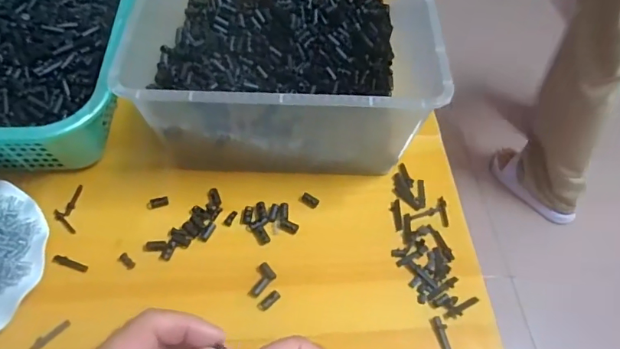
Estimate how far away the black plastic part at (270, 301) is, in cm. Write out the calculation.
Endpoints: (259, 309), (278, 292)
Actual size ≈ 2.4 cm
Apparent size = sqrt((278 - 259)^2 + (309 - 292)^2) = 25 px
Focal length ≈ 480 px
Distance from the camera = focal length * actual size / apparent size = 480 * 2.4 / 25 = 46.1 cm
